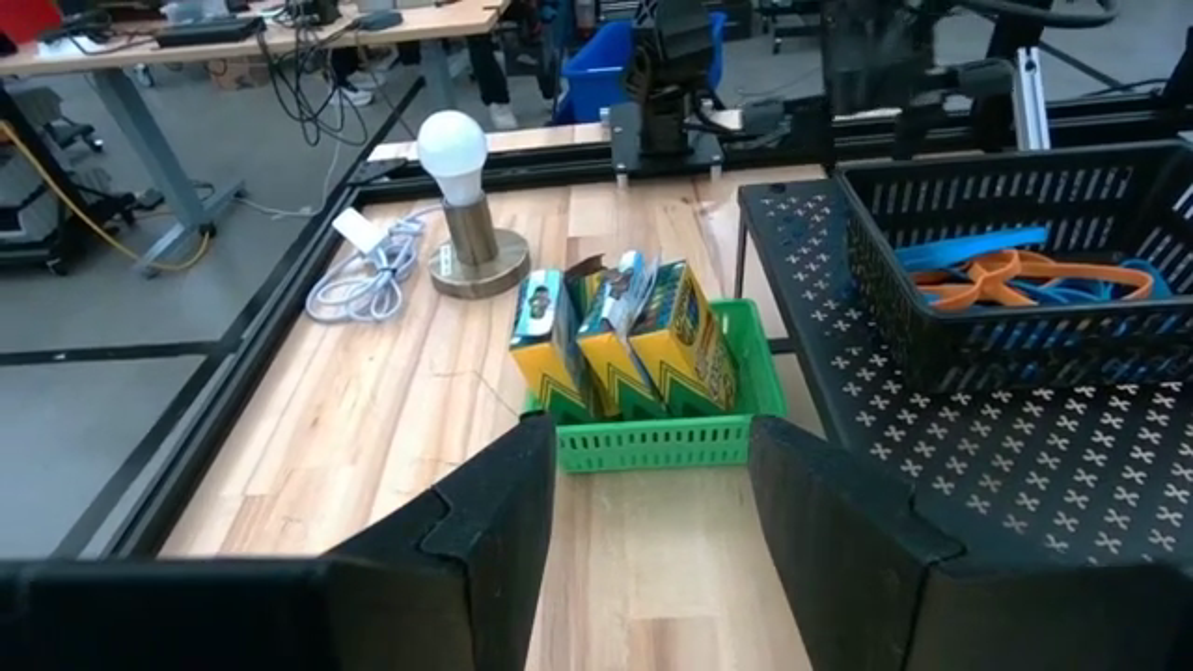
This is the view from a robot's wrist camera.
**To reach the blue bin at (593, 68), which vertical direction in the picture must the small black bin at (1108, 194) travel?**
Up

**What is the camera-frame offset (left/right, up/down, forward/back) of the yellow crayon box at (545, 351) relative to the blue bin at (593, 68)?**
Left by 0.7cm, down by 85.1cm, back by 151.8cm

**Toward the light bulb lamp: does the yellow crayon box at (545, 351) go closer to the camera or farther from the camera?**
Farther

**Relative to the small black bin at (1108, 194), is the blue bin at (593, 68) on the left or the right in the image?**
Left

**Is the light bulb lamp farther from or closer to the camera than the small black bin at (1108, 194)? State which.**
Farther

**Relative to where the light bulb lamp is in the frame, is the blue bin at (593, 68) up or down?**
Up

